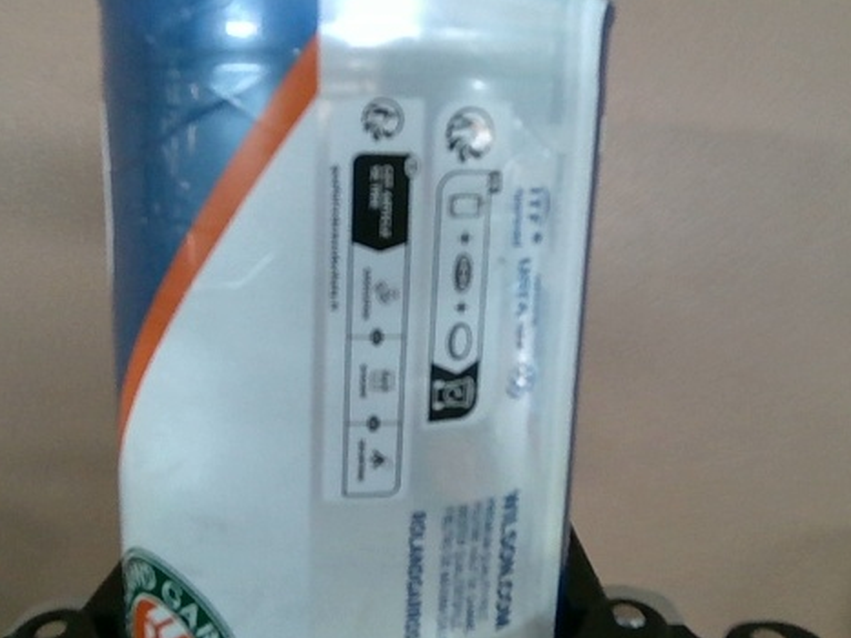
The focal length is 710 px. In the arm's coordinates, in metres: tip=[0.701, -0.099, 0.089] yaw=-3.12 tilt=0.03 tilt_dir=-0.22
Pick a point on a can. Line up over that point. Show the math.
Can: pixel (352, 70)
Where the gripper would land: (381, 417)
Error right in the picture: about 0.007 m, after correcting for the viewing angle (in raw pixels, the point is left of the landing spot)
Error up in the picture: about 0.093 m
Picture right, in the arm's axes = (cos(yaw), sin(yaw)) = (cos(-3.12), sin(-3.12)) = (-1.000, -0.022)
Picture up, in the arm's axes = (-sin(yaw), cos(yaw)) = (0.022, -1.000)
Move = error right * picture right + error up * picture up = 0.007 * (-1.000, -0.022) + 0.093 * (0.022, -1.000) = (-0.005, -0.093) m
Target = tip + move = (0.701, -0.099) + (-0.005, -0.093) = (0.696, -0.192) m
Length of the move = sqrt((-0.005)^2 + (-0.093)^2) = 0.093 m
Already lined up (within 0.02 m)? 0.093 >= 0.02, so no
